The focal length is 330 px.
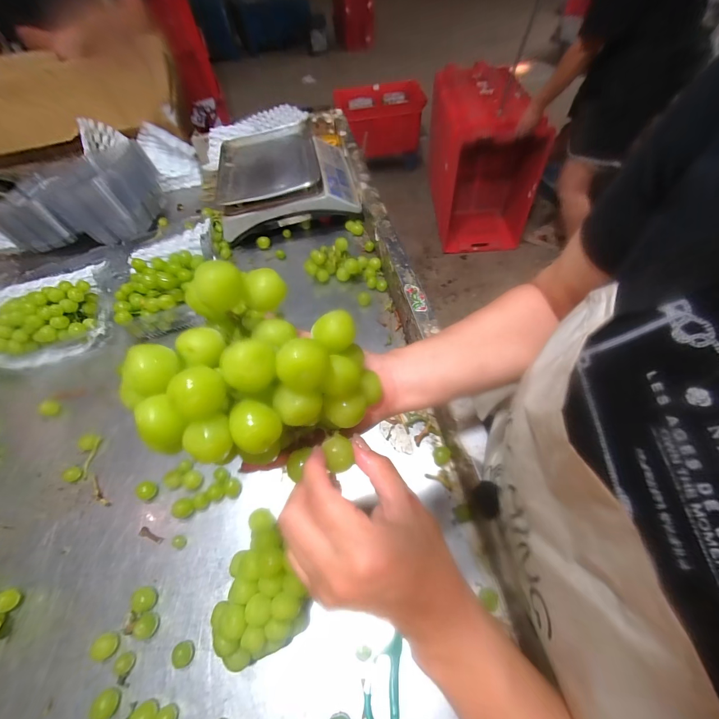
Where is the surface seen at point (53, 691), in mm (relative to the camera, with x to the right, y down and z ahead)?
(-344, 373, 376)

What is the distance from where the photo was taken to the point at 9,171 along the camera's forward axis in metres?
0.948

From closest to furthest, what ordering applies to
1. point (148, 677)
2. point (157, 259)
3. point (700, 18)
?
point (148, 677) < point (157, 259) < point (700, 18)

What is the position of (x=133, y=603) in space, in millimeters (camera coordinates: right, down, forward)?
(-274, 296, 406)

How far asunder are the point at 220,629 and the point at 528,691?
0.300 metres

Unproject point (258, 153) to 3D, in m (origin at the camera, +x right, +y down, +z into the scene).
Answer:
(-0.250, -0.511, 0.831)

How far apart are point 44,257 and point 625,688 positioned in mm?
1203

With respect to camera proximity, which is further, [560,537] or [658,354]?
[560,537]

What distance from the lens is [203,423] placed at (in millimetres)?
177

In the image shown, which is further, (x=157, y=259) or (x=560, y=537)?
(x=157, y=259)

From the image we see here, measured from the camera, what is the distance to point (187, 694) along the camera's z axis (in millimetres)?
367

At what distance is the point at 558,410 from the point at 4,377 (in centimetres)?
91.3

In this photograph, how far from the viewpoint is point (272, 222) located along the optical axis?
2.518 feet

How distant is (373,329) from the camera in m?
0.640

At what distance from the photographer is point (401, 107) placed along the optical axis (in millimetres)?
2148

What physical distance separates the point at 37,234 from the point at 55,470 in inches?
24.72

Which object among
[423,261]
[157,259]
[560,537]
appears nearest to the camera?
[560,537]

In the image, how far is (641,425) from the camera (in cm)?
16.4

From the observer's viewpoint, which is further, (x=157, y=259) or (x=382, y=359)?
(x=157, y=259)

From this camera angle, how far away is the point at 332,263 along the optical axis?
2.323 feet

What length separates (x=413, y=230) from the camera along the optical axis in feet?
7.554

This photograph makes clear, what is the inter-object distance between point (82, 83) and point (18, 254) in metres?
0.756

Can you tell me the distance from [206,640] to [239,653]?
0.082 meters
